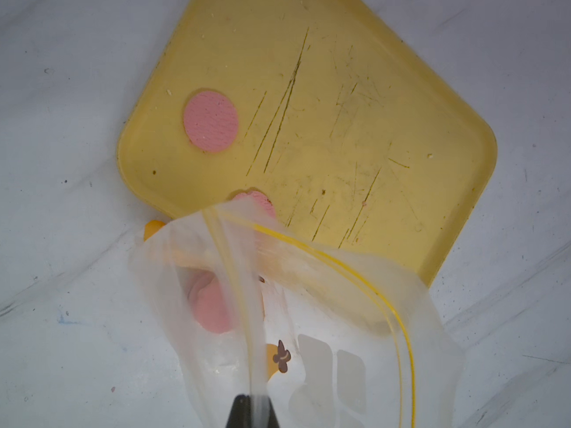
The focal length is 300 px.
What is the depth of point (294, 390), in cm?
29.4
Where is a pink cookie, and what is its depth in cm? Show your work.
Location: (210, 115)
Edge pixels: (186, 133), (235, 109)
Size in the image = sqrt((235 - 186)^2 + (133 - 109)^2) = 55 px
Actual size: about 4.3 cm
Distance from the camera = focal length * actual size / size in the image = 300 * 4.3 / 55 = 23.5 cm
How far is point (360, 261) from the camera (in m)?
0.28
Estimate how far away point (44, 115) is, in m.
0.21
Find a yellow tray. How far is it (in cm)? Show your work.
Location: (365, 148)
Edge pixels: (165, 50), (470, 211)
Size in the image = sqrt((470 - 165)^2 + (211 - 50)^2) = 345 px
Actual size: about 31.3 cm
Distance from the camera = focal length * actual size / size in the image = 300 * 31.3 / 345 = 27.2 cm
